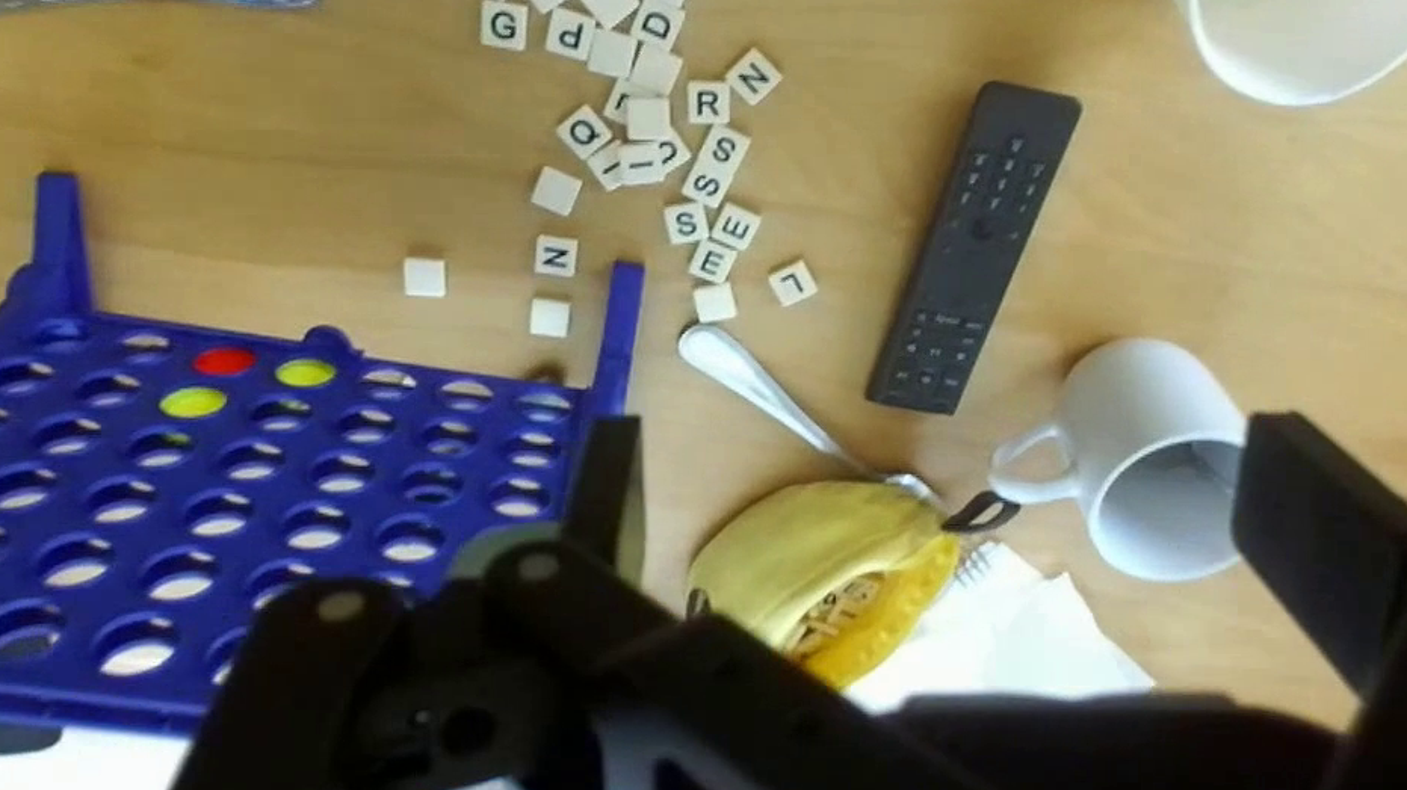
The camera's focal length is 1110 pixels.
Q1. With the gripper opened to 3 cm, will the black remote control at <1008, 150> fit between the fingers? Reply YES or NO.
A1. NO

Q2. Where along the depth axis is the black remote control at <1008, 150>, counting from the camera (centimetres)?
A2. 48.2

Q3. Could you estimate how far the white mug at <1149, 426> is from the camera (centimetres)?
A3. 47.9

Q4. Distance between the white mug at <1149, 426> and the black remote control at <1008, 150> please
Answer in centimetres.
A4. 13.4

